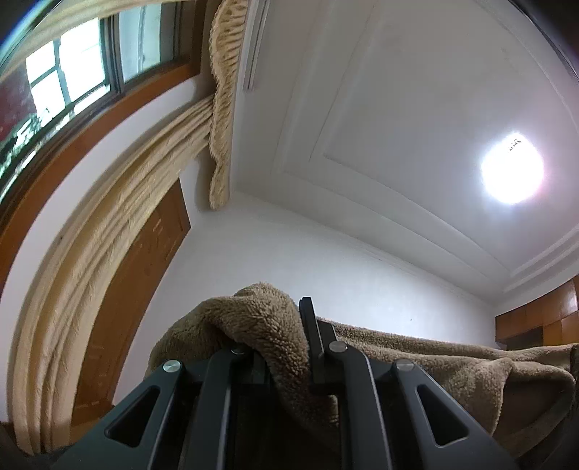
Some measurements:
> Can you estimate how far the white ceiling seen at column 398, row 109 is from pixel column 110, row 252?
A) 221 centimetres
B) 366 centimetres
A
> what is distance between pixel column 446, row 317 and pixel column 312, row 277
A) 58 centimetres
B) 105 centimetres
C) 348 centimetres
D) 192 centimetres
D
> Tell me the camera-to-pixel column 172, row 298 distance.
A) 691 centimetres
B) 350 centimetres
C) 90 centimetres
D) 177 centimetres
D
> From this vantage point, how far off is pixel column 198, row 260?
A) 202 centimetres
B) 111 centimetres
A
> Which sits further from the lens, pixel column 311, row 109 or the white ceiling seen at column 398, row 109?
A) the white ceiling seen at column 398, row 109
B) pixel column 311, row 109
B
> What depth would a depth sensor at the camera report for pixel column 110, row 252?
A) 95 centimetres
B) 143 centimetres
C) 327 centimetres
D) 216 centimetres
A
